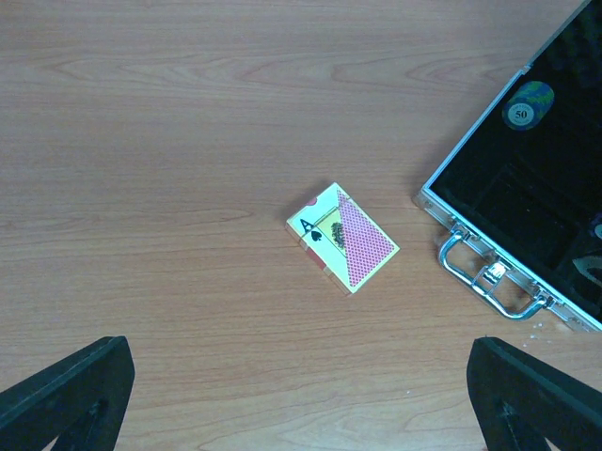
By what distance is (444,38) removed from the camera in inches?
18.23

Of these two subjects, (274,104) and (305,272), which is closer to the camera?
(305,272)

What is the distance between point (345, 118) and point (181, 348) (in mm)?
290

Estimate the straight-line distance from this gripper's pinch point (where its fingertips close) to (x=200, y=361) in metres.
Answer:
0.253

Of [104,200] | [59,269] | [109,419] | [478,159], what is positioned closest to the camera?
[109,419]

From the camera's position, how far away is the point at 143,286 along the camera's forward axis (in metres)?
0.335

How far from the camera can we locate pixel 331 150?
0.397 meters

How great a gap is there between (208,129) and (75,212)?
155 mm

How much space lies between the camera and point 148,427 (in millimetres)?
299

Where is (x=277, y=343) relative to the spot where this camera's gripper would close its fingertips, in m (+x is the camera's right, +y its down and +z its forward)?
(-0.019, 0.070, 0.234)

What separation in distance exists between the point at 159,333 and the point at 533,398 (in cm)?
31.0

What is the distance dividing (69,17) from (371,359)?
503 millimetres

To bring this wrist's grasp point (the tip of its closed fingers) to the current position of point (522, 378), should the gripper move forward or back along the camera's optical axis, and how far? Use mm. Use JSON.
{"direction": "back", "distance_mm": 23}

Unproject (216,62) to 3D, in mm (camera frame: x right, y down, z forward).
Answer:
(-93, -190, 422)

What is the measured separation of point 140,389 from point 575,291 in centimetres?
39.9

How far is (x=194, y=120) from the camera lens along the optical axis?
39.5 centimetres

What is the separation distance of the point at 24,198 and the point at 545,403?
1.393 ft

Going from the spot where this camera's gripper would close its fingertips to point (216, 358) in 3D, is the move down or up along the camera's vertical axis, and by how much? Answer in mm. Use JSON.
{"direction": "down", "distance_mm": 80}

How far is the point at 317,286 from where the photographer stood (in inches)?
13.72

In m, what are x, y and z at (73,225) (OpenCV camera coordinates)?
(-0.213, -0.002, 0.348)

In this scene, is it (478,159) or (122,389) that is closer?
(122,389)

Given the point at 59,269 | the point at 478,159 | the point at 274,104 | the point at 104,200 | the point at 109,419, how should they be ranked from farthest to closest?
the point at 274,104, the point at 478,159, the point at 104,200, the point at 59,269, the point at 109,419

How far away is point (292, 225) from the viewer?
1.128 ft

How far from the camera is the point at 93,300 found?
0.327 metres

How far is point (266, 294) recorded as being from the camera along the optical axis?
0.342 meters

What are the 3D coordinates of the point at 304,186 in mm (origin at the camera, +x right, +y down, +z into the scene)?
(7, -42, 381)
